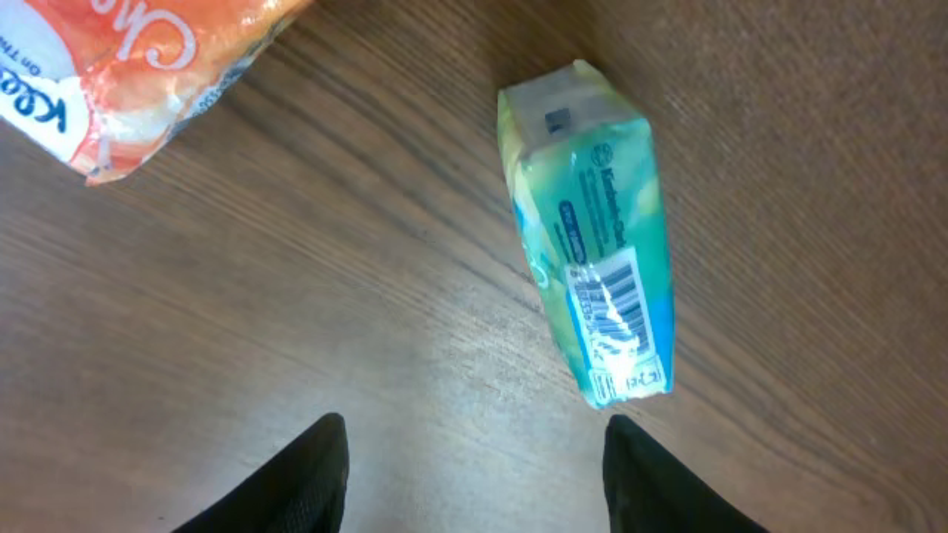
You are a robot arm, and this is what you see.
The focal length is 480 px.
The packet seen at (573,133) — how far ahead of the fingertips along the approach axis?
1.9 cm.

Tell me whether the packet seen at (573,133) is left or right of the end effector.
For the packet seen at (573,133), it's right.

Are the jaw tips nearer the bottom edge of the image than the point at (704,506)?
No.

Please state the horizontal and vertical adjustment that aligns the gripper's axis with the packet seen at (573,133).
Shift 1.9 cm right and 5.6 cm up.

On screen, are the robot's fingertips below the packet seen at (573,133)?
Yes.

